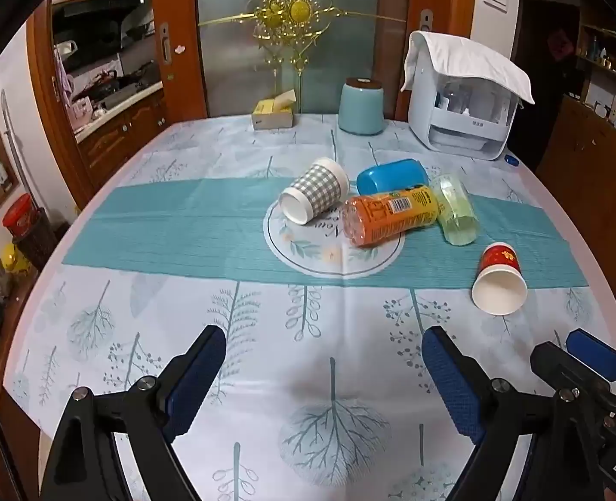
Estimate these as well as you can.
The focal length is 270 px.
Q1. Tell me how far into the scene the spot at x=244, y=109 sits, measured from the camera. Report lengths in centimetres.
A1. 75.2

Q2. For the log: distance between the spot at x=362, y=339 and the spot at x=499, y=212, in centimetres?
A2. 38.6

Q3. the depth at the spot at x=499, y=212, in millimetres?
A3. 412

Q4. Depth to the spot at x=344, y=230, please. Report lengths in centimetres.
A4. 36.2

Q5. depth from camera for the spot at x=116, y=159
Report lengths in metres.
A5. 1.205

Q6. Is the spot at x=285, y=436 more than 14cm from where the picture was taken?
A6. yes

